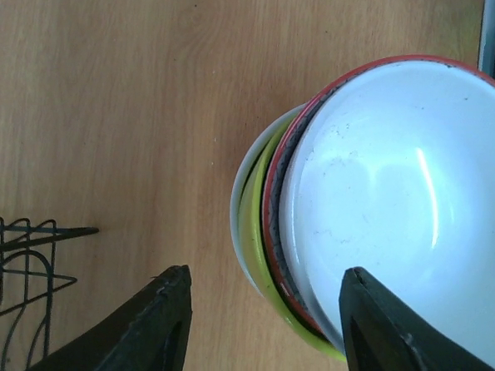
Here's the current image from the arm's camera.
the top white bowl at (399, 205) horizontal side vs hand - right
